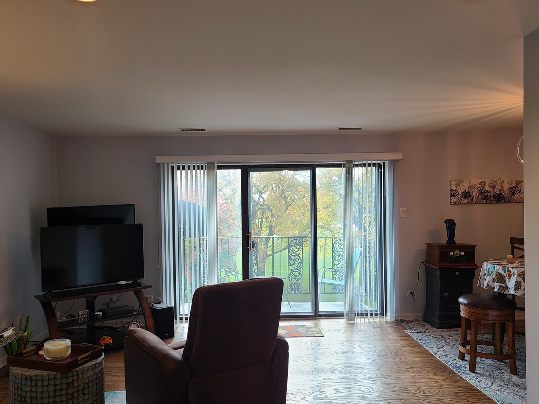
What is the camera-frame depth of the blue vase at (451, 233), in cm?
573.3
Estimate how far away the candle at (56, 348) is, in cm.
263.0
